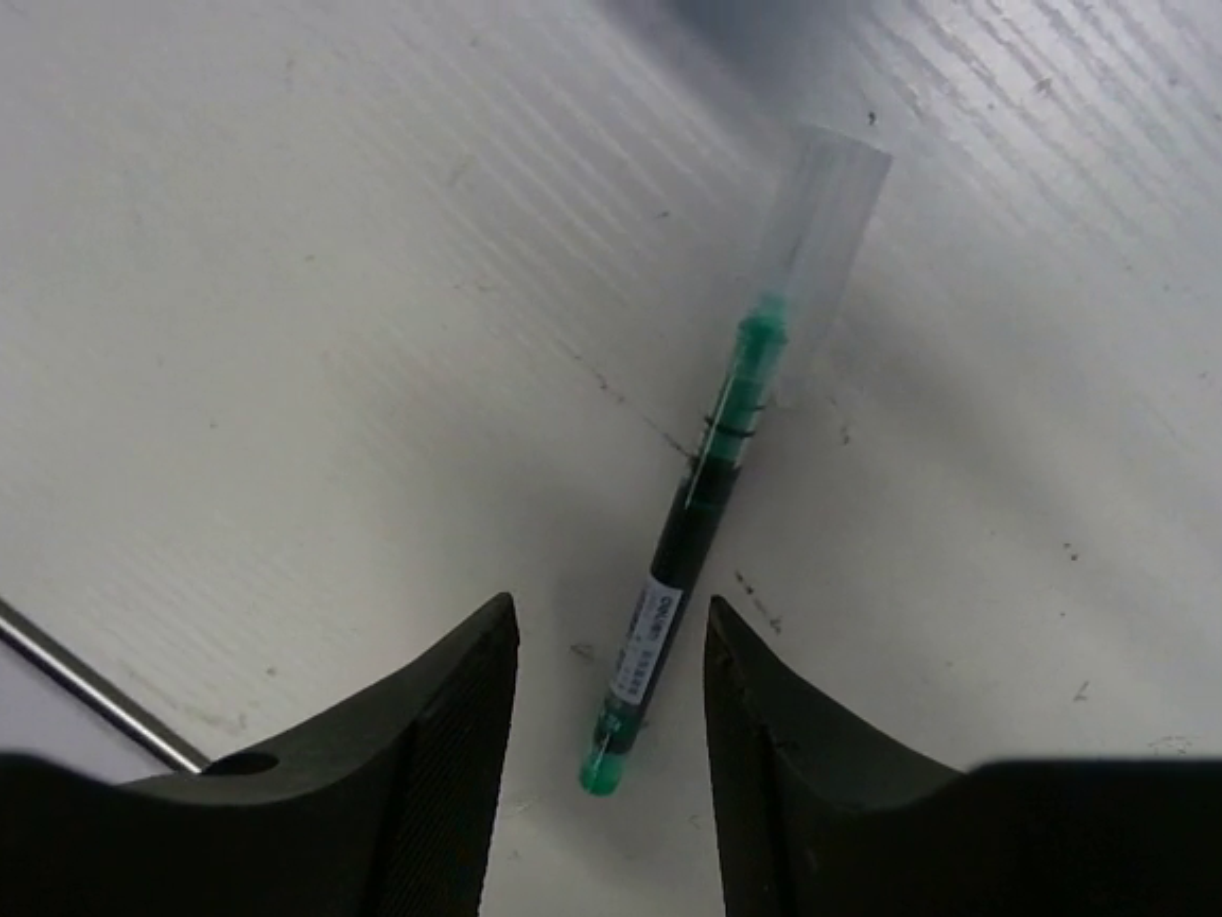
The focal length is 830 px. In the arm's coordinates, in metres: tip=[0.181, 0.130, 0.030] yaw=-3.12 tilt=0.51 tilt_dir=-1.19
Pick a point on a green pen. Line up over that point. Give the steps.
Green pen: pixel (828, 192)
Going straight down, the gripper lands at: (633, 562)
Error right in the image ~ 0.033 m
Error up in the image ~ 0.070 m
Image right, in the arm's axes = (cos(yaw), sin(yaw)) = (cos(-3.12), sin(-3.12)) = (-1.000, -0.022)
Image up, in the arm's axes = (-sin(yaw), cos(yaw)) = (0.022, -1.000)
Move = error right * image right + error up * image up = 0.033 * (-1.000, -0.022) + 0.070 * (0.022, -1.000) = (-0.031, -0.071) m
Goal = tip + move = (0.181, 0.130) + (-0.031, -0.071) = (0.150, 0.059) m
Distance to move = sqrt((-0.031)**2 + (-0.071)**2) = 0.077 m
Lined up before moving (within 0.02 m)? 0.077 >= 0.02, so no
